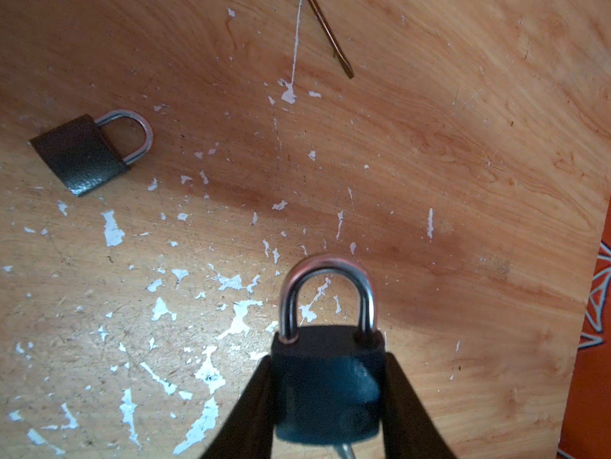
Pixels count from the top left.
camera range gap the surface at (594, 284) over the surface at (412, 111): 20.6 cm
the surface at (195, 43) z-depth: 16.6 cm
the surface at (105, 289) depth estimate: 16.6 cm
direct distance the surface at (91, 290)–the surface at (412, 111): 27.1 cm
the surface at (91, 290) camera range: 16.3 cm
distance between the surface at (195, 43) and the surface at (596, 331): 70.4 cm
